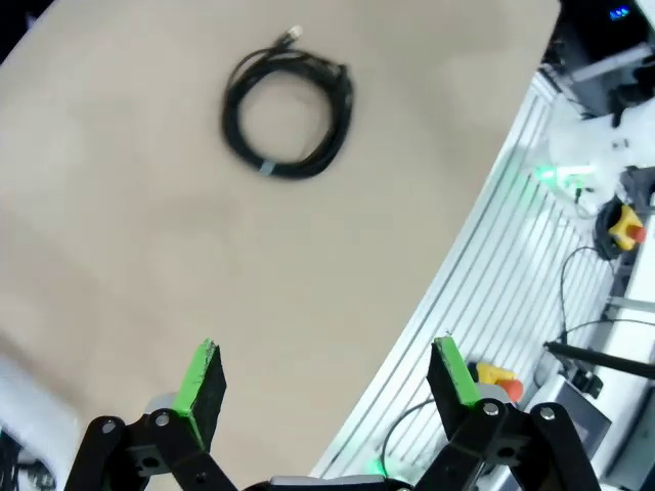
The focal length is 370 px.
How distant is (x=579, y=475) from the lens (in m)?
0.07

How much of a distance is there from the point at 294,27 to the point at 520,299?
0.61 metres

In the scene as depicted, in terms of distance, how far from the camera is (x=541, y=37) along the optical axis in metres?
0.48

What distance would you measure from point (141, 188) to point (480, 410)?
356mm

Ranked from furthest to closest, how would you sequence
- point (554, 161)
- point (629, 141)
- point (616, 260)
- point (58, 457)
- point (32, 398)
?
point (616, 260), point (554, 161), point (629, 141), point (32, 398), point (58, 457)

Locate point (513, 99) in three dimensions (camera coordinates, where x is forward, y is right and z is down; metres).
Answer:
(0.461, 0.270, -0.221)

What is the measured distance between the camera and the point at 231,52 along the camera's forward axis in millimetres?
362

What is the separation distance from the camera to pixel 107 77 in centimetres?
32.6

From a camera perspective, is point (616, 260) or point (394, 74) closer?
point (394, 74)

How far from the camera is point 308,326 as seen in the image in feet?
1.28

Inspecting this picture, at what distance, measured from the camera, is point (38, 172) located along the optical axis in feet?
1.01

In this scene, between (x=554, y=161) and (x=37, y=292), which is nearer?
(x=37, y=292)

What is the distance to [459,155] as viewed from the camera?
436 mm

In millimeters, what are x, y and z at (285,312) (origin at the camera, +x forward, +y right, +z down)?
(383, -44, 63)

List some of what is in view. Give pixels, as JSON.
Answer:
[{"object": "cable", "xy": [288, 101]}]

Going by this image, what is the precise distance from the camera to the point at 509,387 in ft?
1.74

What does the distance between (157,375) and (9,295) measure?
0.645 ft

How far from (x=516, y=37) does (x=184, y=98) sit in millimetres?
500
